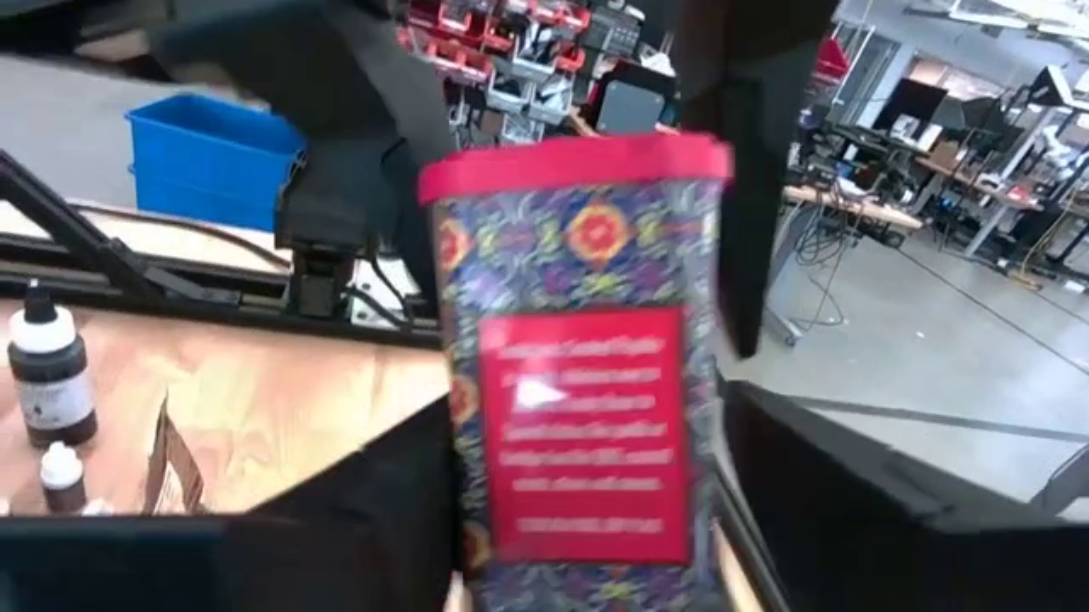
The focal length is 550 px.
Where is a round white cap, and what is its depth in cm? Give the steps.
Position in the image: (62, 466)
Edge pixels: (62, 442), (62, 488)
Size in pixels = 488 − 442 = 46 px
Physical size ≈ 2.6 cm
Depth = focal length × physical size / size in pixels = 550 × 2.6 / 46 = 31.1 cm
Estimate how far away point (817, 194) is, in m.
2.388
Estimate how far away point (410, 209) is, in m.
0.093
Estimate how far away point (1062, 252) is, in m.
5.209
